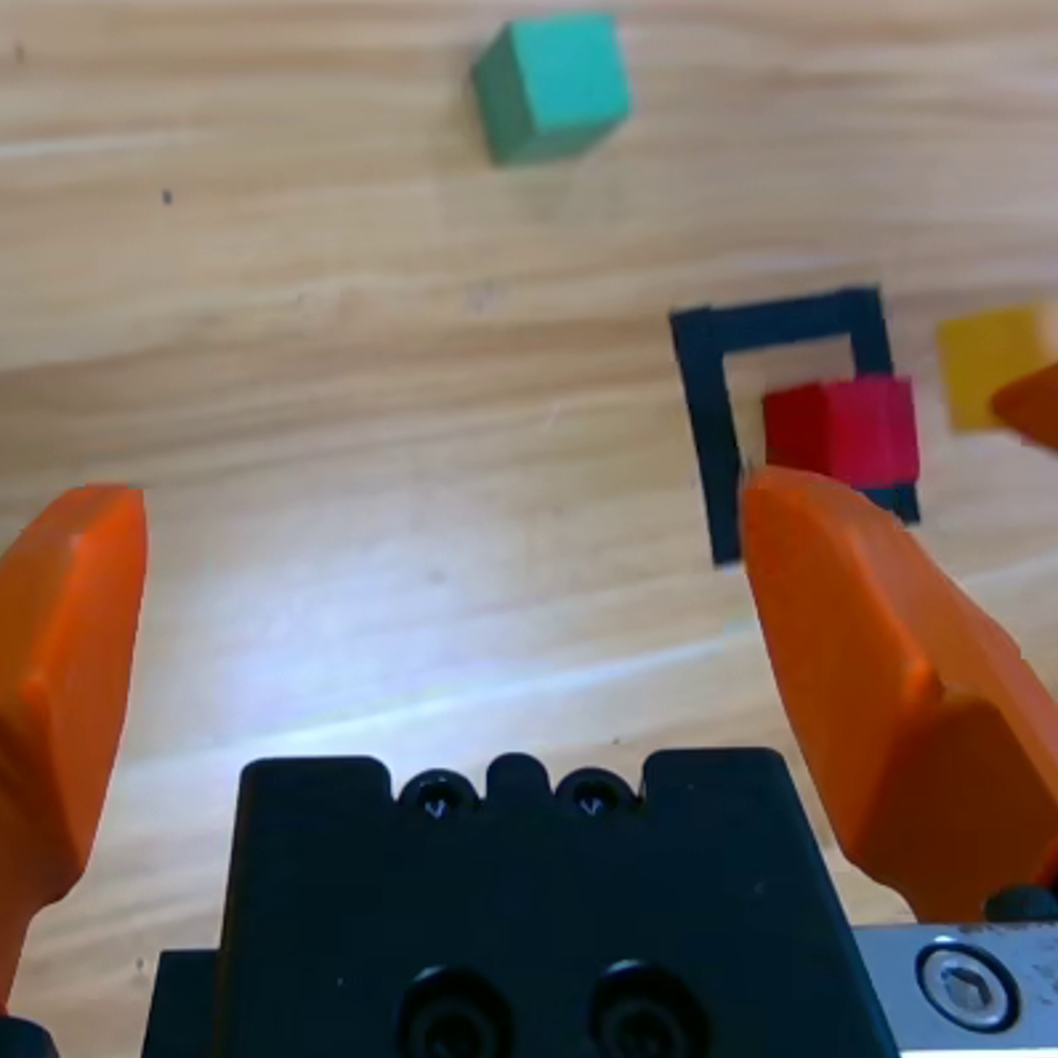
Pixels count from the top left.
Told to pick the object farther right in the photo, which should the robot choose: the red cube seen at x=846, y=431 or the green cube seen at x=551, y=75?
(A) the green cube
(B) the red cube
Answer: (B) the red cube
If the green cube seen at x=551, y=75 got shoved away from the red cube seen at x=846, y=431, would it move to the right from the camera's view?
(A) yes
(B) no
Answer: (B) no
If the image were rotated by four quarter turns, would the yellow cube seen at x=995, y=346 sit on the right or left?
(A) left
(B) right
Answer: (B) right
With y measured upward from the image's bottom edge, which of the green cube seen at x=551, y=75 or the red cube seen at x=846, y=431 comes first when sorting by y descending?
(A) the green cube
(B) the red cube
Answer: (A) the green cube
